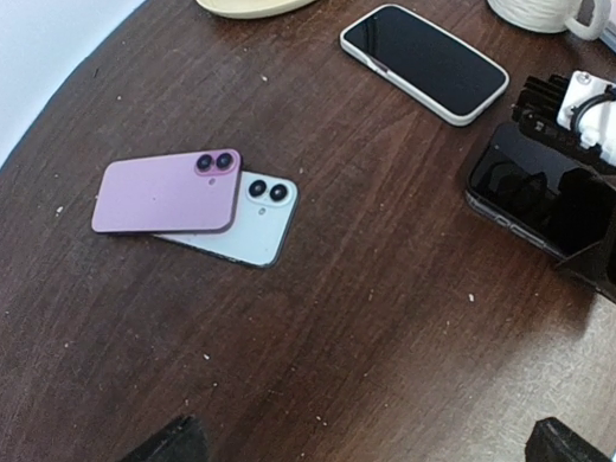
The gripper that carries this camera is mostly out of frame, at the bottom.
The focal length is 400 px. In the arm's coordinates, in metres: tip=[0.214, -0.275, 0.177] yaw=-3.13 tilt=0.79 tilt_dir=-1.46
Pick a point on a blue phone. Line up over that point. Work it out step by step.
Blue phone: pixel (252, 229)
Where the gripper would land: (394, 409)
Error right in the picture ≈ -0.103 m
Error up in the picture ≈ 0.128 m
Picture right, in the arm's axes = (cos(yaw), sin(yaw)) = (cos(-3.13), sin(-3.13)) = (-1.000, -0.012)
Picture up, in the arm's axes = (-sin(yaw), cos(yaw)) = (0.012, -1.000)
Move = error right · picture right + error up · picture up = -0.103 · (-1.000, -0.012) + 0.128 · (0.012, -1.000) = (0.105, -0.127) m
Target = tip + move = (0.214, -0.275) + (0.105, -0.127) = (0.319, -0.402) m
Length of the move = √(0.105² + (-0.127)²) = 0.165 m
Already lined up (within 0.02 m)? 0.165 ≥ 0.02, so no
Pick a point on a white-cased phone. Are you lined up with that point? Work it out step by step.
White-cased phone: pixel (424, 62)
Where the gripper would land: (394, 409)
Error right in the picture ≈ 0.034 m
Error up in the picture ≈ 0.277 m
Picture right, in the arm's axes = (cos(yaw), sin(yaw)) = (cos(-3.13), sin(-3.13)) = (-1.000, -0.012)
Picture up, in the arm's axes = (-sin(yaw), cos(yaw)) = (0.012, -1.000)
Move = error right · picture right + error up · picture up = 0.034 · (-1.000, -0.012) + 0.277 · (0.012, -1.000) = (-0.031, -0.277) m
Target = tip + move = (0.214, -0.275) + (-0.031, -0.277) = (0.183, -0.552) m
Length of the move = √((-0.031)² + (-0.277)²) = 0.279 m
Lined up (within 0.02 m)? 0.279 ≥ 0.02, so no
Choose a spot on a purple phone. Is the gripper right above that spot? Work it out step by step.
Purple phone: pixel (165, 192)
Where the gripper would land: (394, 409)
Error right in the picture ≈ -0.183 m
Error up in the picture ≈ 0.160 m
Picture right, in the arm's axes = (cos(yaw), sin(yaw)) = (cos(-3.13), sin(-3.13)) = (-1.000, -0.012)
Picture up, in the arm's axes = (-sin(yaw), cos(yaw)) = (0.012, -1.000)
Move = error right · picture right + error up · picture up = -0.183 · (-1.000, -0.012) + 0.160 · (0.012, -1.000) = (0.185, -0.158) m
Target = tip + move = (0.214, -0.275) + (0.185, -0.158) = (0.399, -0.433) m
Length of the move = √(0.185² + (-0.158)²) = 0.243 m
Lined up (within 0.02 m)? 0.243 ≥ 0.02, so no
